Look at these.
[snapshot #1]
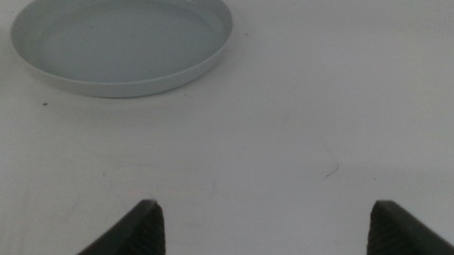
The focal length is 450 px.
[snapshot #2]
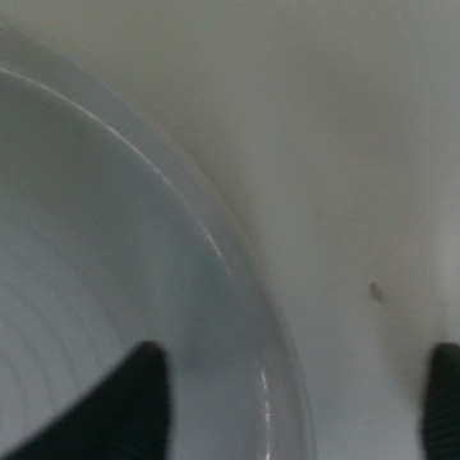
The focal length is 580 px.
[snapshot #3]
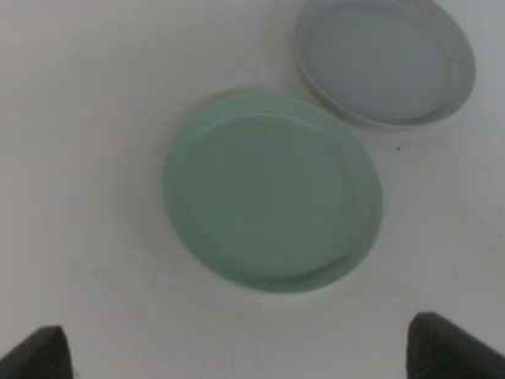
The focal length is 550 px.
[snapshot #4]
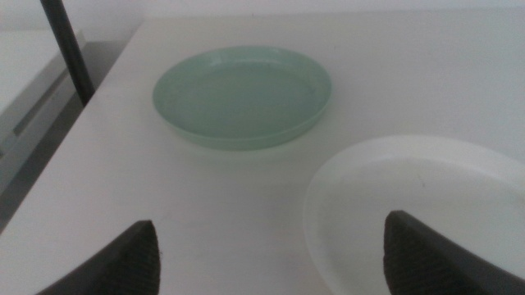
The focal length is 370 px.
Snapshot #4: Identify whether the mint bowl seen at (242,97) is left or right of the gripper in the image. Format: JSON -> {"estimate": "left"}
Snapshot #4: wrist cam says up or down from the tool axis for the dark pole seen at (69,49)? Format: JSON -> {"estimate": "up"}
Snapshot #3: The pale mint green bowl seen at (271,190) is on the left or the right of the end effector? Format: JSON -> {"estimate": "right"}
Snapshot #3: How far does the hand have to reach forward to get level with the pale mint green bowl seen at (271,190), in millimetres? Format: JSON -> {"estimate_mm": 342}
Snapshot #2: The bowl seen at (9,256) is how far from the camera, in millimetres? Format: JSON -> {"estimate_mm": 140}
